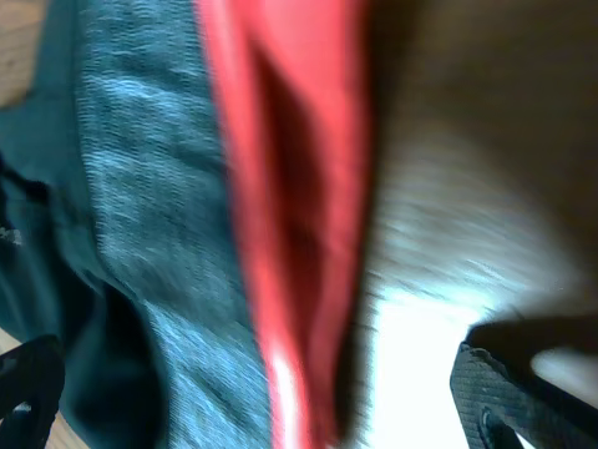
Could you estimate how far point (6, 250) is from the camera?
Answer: 17.8 centimeters
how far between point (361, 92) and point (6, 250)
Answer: 17.9 centimeters
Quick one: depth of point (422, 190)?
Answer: 9.3 centimeters
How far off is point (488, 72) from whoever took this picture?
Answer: 8.2 centimeters
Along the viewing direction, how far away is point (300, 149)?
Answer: 10.5 centimeters
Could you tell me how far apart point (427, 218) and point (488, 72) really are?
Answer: 3.2 centimeters
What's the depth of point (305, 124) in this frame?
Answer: 10.3 centimeters
